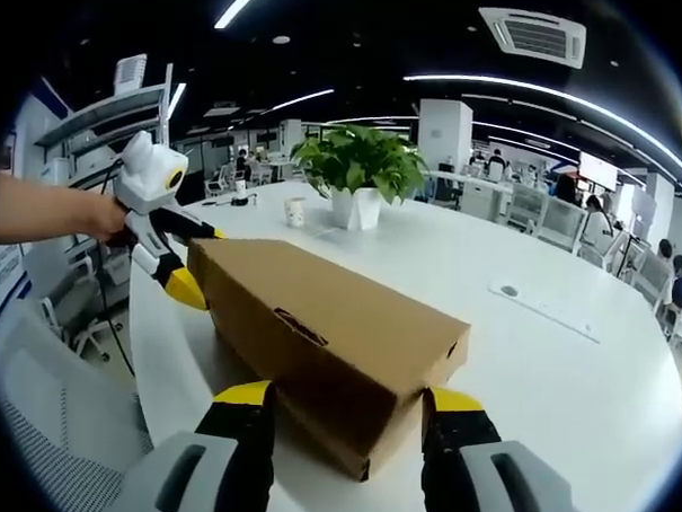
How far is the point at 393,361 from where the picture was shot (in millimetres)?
97

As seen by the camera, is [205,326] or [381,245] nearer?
[205,326]

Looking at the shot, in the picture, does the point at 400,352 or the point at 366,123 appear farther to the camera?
the point at 366,123

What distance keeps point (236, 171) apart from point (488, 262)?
609.2 centimetres

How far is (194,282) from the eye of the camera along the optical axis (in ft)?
0.63

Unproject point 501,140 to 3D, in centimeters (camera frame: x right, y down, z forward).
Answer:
(433.7, -331.5, 492.0)

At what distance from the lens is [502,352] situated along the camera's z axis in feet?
0.86

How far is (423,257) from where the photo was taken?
53.5 centimetres

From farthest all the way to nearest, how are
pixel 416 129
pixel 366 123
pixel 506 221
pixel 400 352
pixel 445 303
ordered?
1. pixel 366 123
2. pixel 416 129
3. pixel 506 221
4. pixel 445 303
5. pixel 400 352

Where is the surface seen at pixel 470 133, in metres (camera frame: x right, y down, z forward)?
(3.091, -3.056, 4.625)

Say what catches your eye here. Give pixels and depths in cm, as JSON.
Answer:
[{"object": "small white cup", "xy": [295, 212], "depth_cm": 71.9}, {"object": "white pot", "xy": [356, 210], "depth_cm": 66.3}, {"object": "closed brown cardboard shoe box", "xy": [320, 335], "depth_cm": 10.9}]

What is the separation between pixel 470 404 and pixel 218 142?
725.4 centimetres

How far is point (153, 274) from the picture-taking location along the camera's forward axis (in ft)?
0.56

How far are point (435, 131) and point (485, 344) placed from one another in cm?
564.0

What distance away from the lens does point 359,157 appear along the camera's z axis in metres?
0.58

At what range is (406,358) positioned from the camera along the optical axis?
99 mm

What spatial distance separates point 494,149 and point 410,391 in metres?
7.25

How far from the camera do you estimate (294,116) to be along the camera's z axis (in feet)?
19.55
